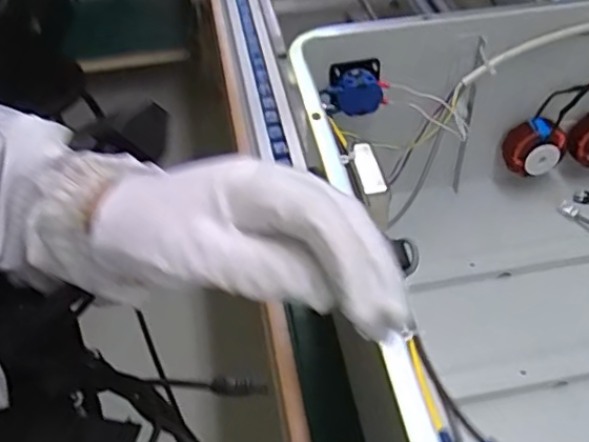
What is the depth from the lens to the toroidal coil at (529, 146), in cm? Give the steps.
Edges: (501, 146), (565, 146)
Physical size across the view ≈ 7.3 cm
Size in pixels = 565 − 501 = 64 px
Focal length ≈ 620 px
Depth = focal length × physical size / size in pixels = 620 × 7.3 / 64 = 70.7 cm
